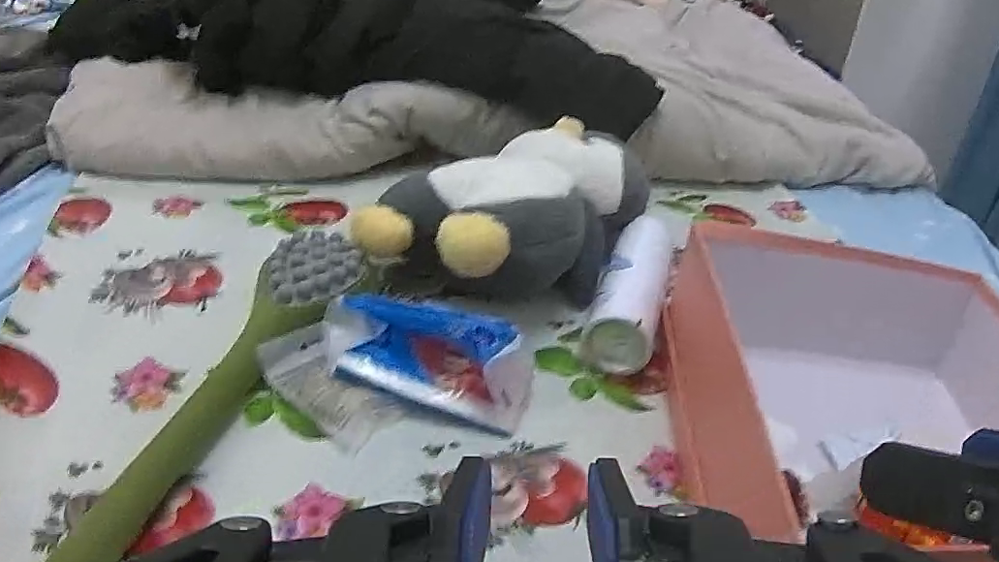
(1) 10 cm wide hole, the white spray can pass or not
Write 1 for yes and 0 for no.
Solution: 1
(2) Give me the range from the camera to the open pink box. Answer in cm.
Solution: 65.7 cm.
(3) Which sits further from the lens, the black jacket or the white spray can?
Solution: The black jacket.
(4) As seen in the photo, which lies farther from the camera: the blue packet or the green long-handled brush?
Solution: The blue packet.
